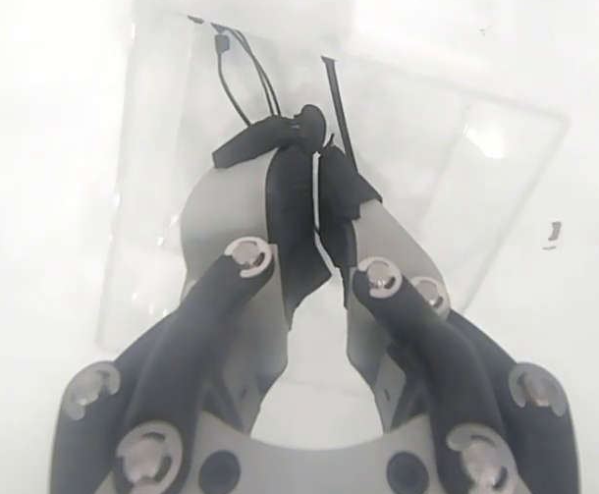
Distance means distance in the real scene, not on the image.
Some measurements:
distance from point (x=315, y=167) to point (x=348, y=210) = 21mm
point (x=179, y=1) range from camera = 115mm
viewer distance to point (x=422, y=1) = 113mm
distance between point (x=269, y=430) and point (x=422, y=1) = 191mm
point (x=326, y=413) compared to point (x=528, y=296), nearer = point (x=528, y=296)
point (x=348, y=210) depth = 111mm
